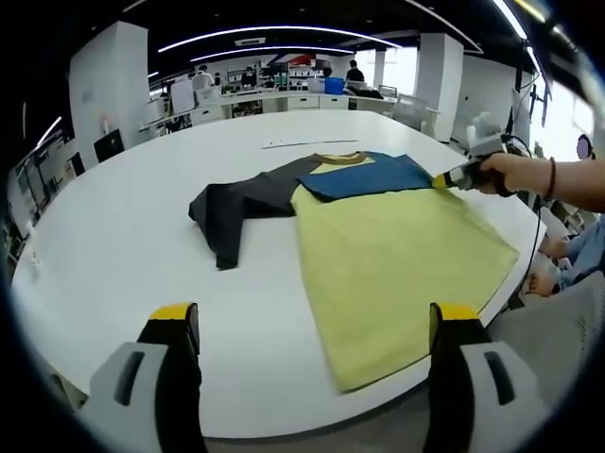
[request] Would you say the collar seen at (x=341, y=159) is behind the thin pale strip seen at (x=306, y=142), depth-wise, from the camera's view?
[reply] No
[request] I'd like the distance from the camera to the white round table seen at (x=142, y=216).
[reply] 29.4 centimeters
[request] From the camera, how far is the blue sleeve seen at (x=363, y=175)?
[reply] 37.9 centimeters
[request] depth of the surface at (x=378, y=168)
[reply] 40.5 centimeters
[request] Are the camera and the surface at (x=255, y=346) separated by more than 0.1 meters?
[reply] Yes
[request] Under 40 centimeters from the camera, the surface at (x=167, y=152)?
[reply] No
